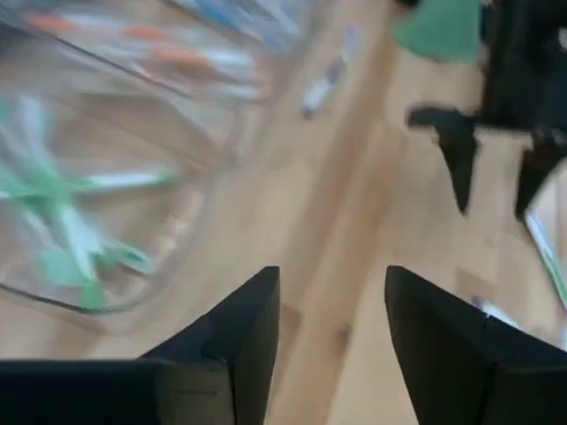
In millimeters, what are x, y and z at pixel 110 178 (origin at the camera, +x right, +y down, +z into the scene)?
(-143, -28, 325)

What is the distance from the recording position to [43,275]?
28.5cm

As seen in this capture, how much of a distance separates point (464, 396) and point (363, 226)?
0.320m

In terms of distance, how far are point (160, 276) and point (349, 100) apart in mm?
301

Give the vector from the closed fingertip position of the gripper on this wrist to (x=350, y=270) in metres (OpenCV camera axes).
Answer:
(0.046, 0.034, 0.243)

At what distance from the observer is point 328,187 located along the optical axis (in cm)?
39.2

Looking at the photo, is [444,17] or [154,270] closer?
[154,270]

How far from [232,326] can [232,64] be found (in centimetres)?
38.0

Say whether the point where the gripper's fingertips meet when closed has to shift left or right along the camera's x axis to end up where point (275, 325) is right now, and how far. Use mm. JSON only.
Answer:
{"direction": "left", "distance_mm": 18}

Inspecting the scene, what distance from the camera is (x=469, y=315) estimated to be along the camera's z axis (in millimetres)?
72

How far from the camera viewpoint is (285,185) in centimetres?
37.8

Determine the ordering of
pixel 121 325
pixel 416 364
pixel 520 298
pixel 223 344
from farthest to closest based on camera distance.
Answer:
1. pixel 520 298
2. pixel 121 325
3. pixel 416 364
4. pixel 223 344

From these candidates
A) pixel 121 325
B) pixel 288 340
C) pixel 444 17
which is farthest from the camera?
pixel 444 17

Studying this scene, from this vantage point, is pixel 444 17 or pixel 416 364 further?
pixel 444 17

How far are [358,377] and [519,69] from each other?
29.0 centimetres

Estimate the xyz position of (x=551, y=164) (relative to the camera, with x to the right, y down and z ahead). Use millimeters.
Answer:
(245, -44, 335)

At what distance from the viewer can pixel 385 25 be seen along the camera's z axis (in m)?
0.561

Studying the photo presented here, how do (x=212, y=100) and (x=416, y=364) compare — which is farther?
(x=212, y=100)

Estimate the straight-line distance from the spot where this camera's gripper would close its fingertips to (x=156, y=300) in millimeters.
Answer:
225

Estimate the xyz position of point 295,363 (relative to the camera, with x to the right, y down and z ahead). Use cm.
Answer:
(1.0, 11.9, 30.1)

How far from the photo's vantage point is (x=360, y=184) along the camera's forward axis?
0.404 meters

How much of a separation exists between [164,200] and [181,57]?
0.492 ft

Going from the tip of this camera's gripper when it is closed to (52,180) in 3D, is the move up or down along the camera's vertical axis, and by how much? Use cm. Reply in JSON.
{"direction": "up", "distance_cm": 4.6}

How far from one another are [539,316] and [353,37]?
0.417 metres

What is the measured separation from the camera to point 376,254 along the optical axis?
1.206 ft

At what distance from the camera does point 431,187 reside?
1.408 ft

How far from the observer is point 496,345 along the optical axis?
0.061 metres
